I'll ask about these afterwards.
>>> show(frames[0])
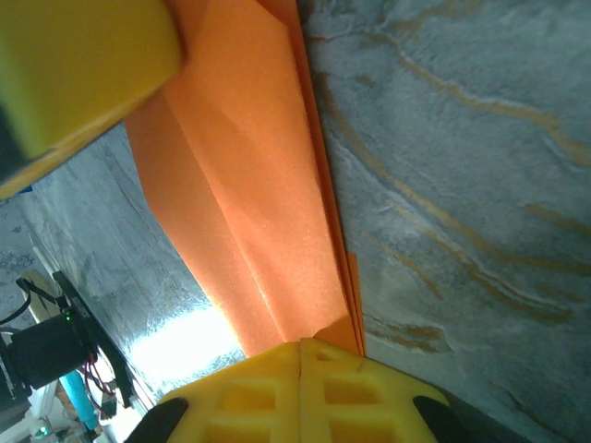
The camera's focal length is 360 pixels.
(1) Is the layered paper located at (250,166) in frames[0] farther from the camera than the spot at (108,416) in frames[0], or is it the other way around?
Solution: the spot at (108,416) in frames[0]
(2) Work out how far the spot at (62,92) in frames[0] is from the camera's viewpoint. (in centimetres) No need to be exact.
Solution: 7 cm
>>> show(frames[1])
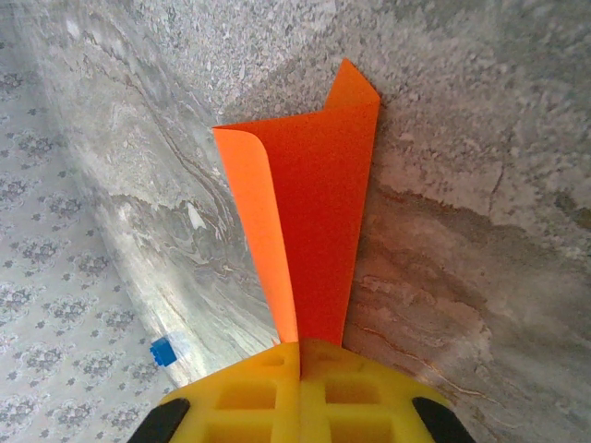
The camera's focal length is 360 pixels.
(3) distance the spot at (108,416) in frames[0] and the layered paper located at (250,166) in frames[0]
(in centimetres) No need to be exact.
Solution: 42 cm
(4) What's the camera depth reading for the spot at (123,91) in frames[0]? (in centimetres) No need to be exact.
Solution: 7 cm
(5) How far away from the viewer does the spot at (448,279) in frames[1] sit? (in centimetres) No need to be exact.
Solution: 9 cm
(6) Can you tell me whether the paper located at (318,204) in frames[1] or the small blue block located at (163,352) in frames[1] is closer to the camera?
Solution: the paper
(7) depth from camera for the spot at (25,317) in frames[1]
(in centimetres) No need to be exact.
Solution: 60 cm
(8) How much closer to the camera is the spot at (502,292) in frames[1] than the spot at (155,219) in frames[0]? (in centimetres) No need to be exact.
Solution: 7 cm
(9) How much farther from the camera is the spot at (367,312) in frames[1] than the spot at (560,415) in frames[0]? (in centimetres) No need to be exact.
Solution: 7 cm
